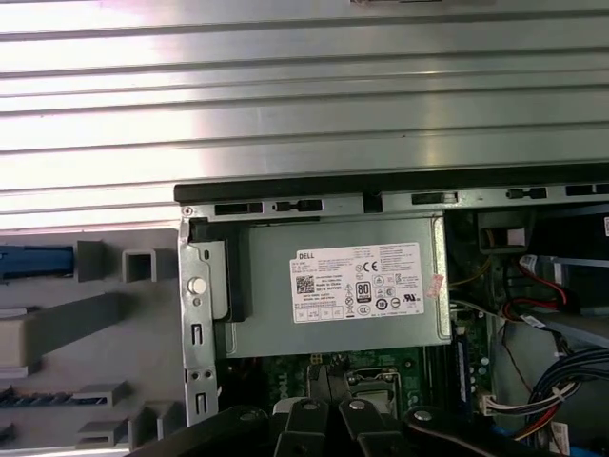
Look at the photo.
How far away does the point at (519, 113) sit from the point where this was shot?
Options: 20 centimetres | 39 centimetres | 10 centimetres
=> 39 centimetres
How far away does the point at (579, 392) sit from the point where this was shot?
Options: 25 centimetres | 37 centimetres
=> 37 centimetres
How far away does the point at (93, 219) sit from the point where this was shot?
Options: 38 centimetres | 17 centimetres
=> 38 centimetres
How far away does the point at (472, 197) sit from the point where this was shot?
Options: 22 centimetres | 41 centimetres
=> 22 centimetres
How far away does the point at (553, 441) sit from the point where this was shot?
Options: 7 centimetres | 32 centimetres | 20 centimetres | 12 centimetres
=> 32 centimetres
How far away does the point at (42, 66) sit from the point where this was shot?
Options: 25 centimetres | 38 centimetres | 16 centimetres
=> 38 centimetres
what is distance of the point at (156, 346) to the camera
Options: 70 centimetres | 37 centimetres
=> 37 centimetres
